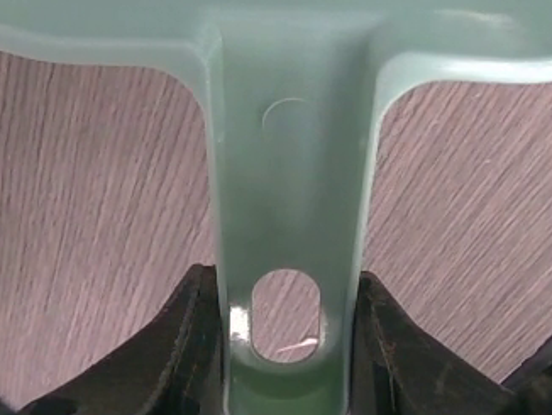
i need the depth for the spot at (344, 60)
9.9 cm

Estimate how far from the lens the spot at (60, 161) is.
19.3 cm

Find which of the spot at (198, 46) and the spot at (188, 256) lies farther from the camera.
The spot at (188, 256)

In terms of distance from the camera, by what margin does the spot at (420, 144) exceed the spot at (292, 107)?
9.5 cm

